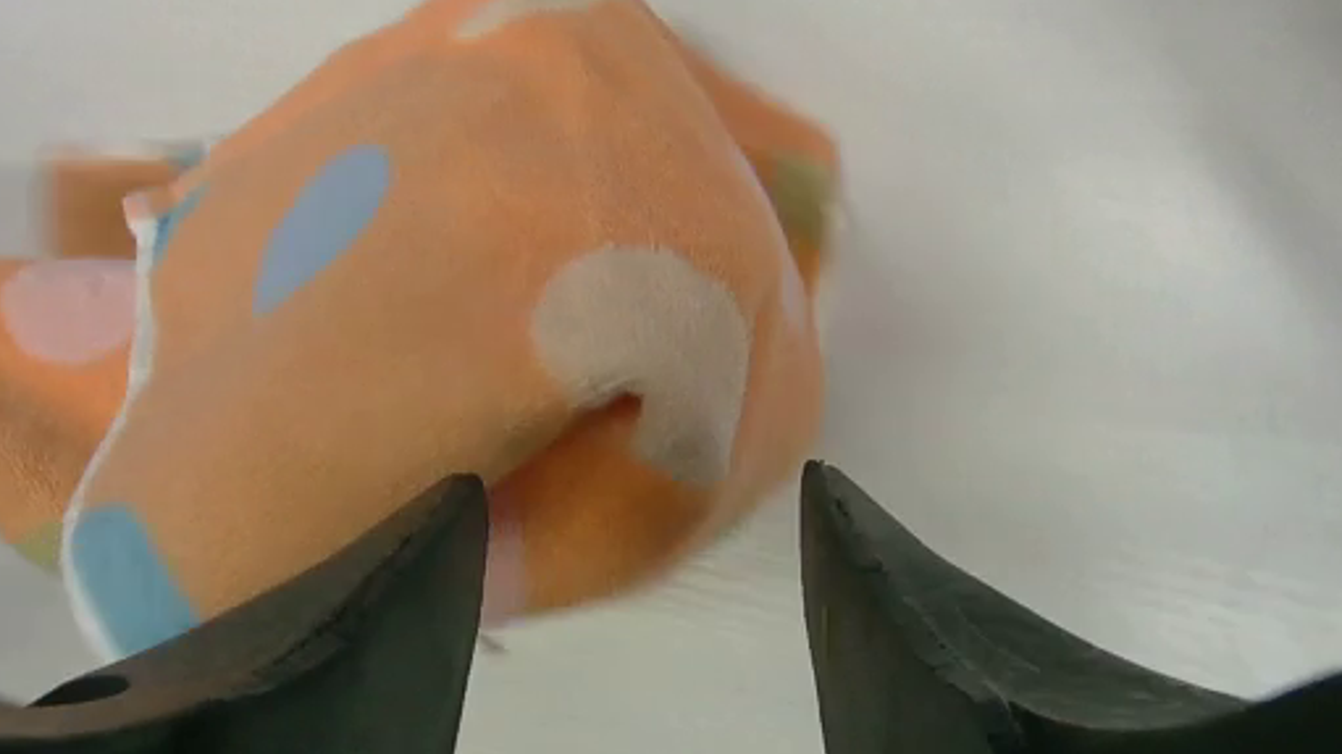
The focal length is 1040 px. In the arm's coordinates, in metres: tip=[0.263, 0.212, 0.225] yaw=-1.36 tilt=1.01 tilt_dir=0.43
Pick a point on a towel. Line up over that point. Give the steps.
Towel: pixel (510, 250)
Spot straight below the gripper: (723, 488)
Error right in the image ≈ -0.036 m
Error up in the image ≈ 0.045 m
Image right, in the arm's axes = (cos(yaw), sin(yaw)) = (cos(-1.36), sin(-1.36)) = (0.209, -0.978)
Image up, in the arm's axes = (-sin(yaw), cos(yaw)) = (0.978, 0.209)
Move = error right * image right + error up * image up = -0.036 * (0.209, -0.978) + 0.045 * (0.978, 0.209) = (0.036, 0.045) m
Goal = tip + move = (0.263, 0.212) + (0.036, 0.045) = (0.299, 0.257) m
Distance to move = sqrt(0.036^2 + 0.045^2) = 0.058 m
Lined up before moving (within 0.02 m)? 0.058 >= 0.02, so no
